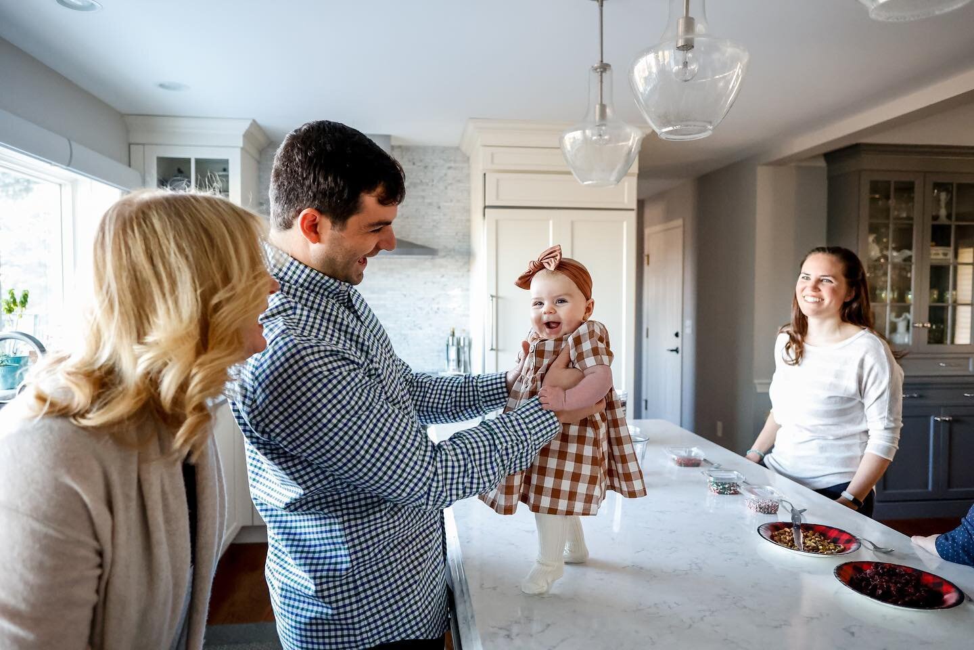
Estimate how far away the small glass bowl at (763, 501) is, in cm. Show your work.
Edge pixels: (744, 498), (781, 498)
Actual size ≈ 9.3 cm
Size in pixels = 781 - 744 = 37 px
Focal length ≈ 620 px
Depth = focal length × actual size / size in pixels = 620 × 9.3 / 37 = 155.8 cm
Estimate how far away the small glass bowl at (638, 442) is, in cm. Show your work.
Edge pixels: (630, 424), (641, 465)
Actual size ≈ 12.8 cm
Size in pixels = √((641 - 630)² + (465 - 424)²) = 42 px
Depth = focal length × actual size / size in pixels = 620 × 12.8 / 42 = 189.0 cm
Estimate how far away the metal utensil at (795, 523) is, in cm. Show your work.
Edge pixels: (784, 498), (801, 550)
Actual size ≈ 11.1 cm
Size in pixels = √((801 - 784)² + (550 - 498)²) = 55 px
Depth = focal length × actual size / size in pixels = 620 × 11.1 / 55 = 125.1 cm
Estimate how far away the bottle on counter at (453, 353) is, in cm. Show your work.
Edge pixels: (452, 327), (452, 373)
Actual size ≈ 30.1 cm
Size in pixels = 373 - 327 = 46 px
Depth = focal length × actual size / size in pixels = 620 × 30.1 / 46 = 405.7 cm
